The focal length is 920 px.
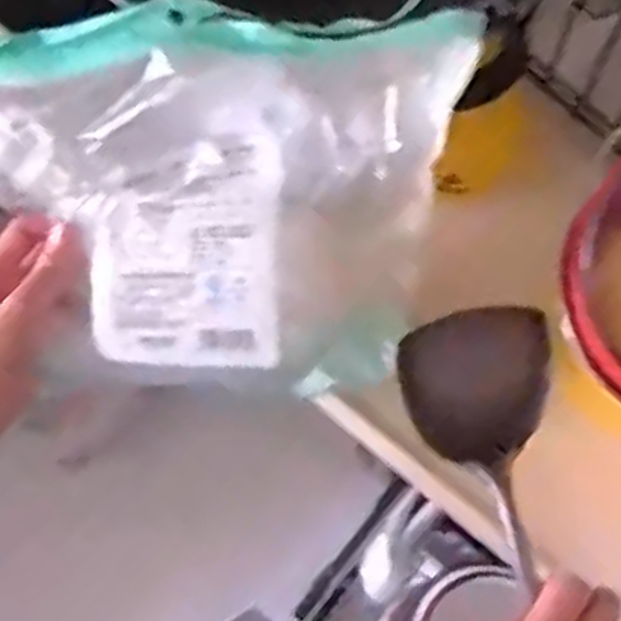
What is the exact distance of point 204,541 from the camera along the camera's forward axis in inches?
52.97

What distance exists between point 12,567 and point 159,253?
3.142ft

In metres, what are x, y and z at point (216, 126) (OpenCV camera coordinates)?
(-0.052, -0.103, 0.511)

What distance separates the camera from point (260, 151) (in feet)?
1.695

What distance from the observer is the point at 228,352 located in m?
0.512

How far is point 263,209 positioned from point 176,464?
891 mm

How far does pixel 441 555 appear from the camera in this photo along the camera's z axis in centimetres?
97.9

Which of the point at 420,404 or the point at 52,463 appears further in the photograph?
the point at 52,463

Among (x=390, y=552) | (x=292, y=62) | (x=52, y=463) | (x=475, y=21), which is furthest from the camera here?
(x=52, y=463)

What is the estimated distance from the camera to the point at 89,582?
4.386 ft

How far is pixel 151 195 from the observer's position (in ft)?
1.726

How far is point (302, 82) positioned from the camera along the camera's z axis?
49.5 cm

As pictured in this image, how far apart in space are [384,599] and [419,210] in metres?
0.575

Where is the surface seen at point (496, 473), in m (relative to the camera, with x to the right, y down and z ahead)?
(0.107, 0.093, 0.530)

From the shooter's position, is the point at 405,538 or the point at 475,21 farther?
the point at 405,538

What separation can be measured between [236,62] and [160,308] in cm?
14.2

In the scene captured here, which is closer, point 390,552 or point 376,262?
point 376,262

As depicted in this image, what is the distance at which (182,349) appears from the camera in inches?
20.61

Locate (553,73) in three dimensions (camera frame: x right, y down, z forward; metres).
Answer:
(0.181, -0.177, 0.665)

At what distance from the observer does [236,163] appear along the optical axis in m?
0.519

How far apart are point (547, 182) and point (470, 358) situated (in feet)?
0.835

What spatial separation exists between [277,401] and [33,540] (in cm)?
38.4

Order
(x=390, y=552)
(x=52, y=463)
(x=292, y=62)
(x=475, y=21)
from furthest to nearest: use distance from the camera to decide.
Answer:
(x=52, y=463)
(x=390, y=552)
(x=292, y=62)
(x=475, y=21)
